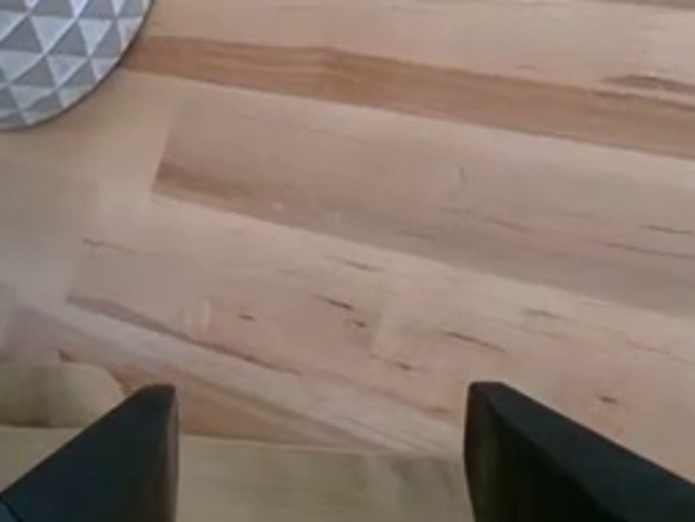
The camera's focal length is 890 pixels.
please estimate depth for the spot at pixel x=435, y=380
Around 0.270 m.
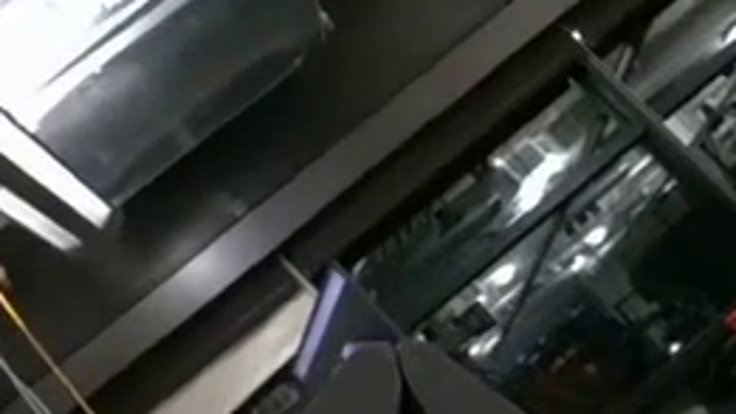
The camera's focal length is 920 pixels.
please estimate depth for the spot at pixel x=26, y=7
Around 2.373 m.
